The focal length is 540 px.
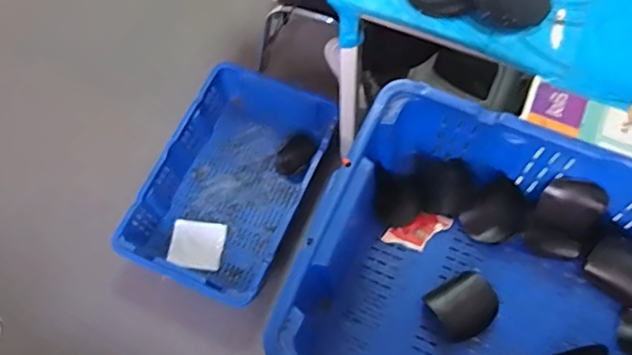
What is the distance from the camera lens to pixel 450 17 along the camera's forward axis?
103.4cm

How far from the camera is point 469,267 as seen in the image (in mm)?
843

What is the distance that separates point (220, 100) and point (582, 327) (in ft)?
4.318

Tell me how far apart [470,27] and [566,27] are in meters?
0.178

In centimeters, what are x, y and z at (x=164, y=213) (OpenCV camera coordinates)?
(-48.9, 11.6, 175.0)

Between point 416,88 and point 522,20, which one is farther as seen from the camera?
point 522,20

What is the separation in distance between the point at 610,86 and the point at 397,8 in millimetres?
411

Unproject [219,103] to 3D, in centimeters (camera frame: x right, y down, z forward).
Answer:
(-31.9, -24.6, 180.2)

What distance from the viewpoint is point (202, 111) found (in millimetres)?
1774

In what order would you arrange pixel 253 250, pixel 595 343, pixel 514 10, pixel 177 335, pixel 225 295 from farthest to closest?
pixel 177 335 > pixel 253 250 > pixel 225 295 > pixel 514 10 > pixel 595 343

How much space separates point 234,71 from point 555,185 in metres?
1.199

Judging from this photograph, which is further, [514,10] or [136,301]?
[136,301]

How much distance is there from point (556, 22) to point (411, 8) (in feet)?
0.894

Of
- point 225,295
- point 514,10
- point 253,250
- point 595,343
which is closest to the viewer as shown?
point 595,343

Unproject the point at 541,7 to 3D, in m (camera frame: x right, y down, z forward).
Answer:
(0.423, -0.319, 1.020)

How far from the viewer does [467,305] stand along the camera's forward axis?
78.1cm

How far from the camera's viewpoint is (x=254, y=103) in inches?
72.20

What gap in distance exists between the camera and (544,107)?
3.156ft

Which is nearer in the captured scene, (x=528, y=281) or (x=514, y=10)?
(x=528, y=281)

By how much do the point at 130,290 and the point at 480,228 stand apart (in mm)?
1399

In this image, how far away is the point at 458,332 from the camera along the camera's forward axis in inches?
30.68

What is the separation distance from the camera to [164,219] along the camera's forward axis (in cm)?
174.4

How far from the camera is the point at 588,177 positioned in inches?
30.99
